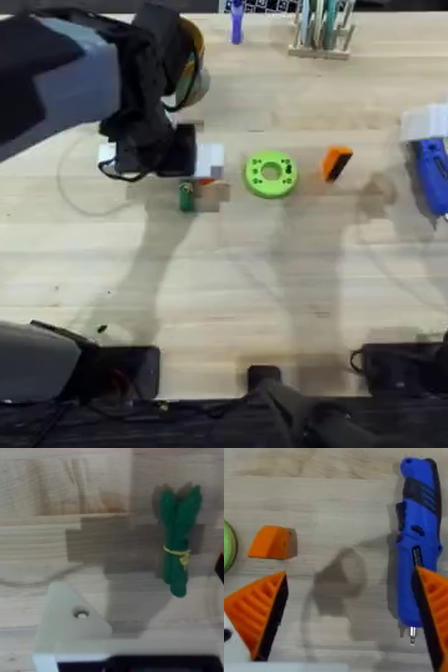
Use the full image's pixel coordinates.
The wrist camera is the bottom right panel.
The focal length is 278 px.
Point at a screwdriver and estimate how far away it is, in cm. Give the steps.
Position in the image: (417, 536)
Endpoints: (396, 551), (442, 551)
Apparent span = 442 - 396 = 46 px
Actual span ≈ 5.6 cm
Distance from the camera = focal length × actual span / apparent span = 278 × 5.6 / 46 = 33.8 cm
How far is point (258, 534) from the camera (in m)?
0.31
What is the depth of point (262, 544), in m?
0.30
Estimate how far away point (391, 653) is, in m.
0.37
